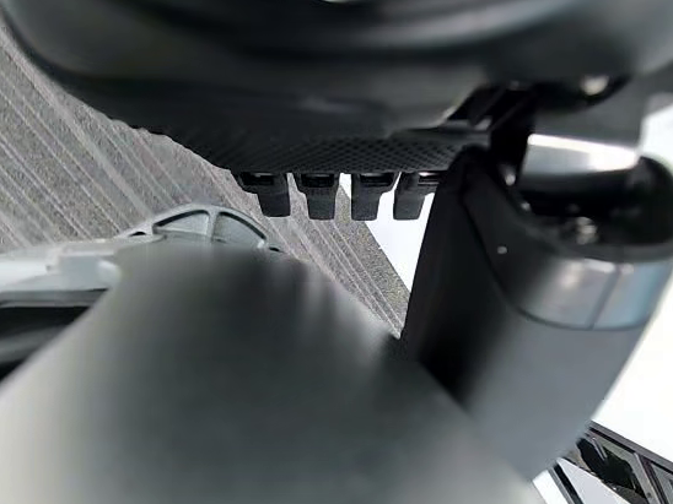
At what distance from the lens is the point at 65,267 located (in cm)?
8.4

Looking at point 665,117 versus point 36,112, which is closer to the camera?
point 665,117

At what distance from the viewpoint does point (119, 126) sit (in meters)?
0.516

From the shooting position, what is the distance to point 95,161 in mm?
518

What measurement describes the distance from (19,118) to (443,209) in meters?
0.626

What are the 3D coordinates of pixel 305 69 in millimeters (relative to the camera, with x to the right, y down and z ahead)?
(-4, -22, 47)

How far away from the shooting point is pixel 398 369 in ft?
0.211

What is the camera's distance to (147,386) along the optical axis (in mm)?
52

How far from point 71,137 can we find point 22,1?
1.872 feet

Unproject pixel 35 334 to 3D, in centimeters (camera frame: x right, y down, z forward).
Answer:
(-5.5, 1.5, 6.7)

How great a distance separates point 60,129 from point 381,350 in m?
0.599

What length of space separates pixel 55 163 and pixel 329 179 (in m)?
0.535

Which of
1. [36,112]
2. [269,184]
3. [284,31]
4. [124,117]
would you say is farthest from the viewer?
[36,112]

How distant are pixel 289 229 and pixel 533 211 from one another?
53.8 centimetres

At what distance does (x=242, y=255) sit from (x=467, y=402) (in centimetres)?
6.2

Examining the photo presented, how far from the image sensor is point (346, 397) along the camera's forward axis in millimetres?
56

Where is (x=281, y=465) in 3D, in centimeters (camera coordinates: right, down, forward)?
(-0.7, 2.8, 4.5)

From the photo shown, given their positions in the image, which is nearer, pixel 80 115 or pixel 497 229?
pixel 497 229

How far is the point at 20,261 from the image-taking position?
10.3 cm

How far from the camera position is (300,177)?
0.133m

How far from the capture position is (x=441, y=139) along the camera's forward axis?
0.233ft

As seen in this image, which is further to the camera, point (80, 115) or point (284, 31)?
point (80, 115)

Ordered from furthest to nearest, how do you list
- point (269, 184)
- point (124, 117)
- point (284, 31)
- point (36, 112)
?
point (36, 112) → point (269, 184) → point (124, 117) → point (284, 31)
